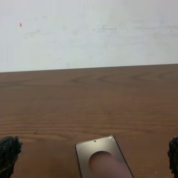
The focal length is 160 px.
**Question:** Quick check: fingertips to the phone seen at (100, 158), along the approach axis, how far?
**Answer:** 12 cm

**Question:** Which way to the phone seen at (100, 158) from the tool tip, left or right?
**Answer:** right

